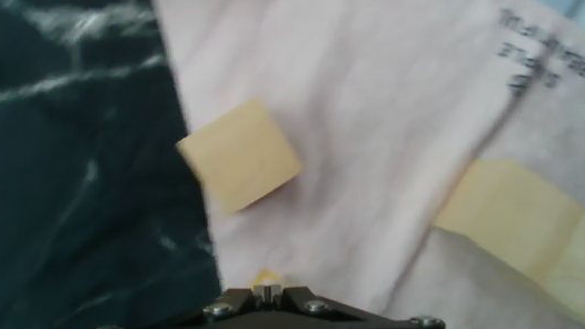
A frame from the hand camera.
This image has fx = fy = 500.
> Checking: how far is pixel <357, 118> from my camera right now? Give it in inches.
15 inches.
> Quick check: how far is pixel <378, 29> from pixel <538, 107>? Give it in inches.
5 inches.
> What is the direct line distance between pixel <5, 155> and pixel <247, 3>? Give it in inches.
8 inches.
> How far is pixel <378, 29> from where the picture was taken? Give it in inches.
15 inches.
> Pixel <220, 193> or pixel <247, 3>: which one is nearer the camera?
Pixel <220, 193>.
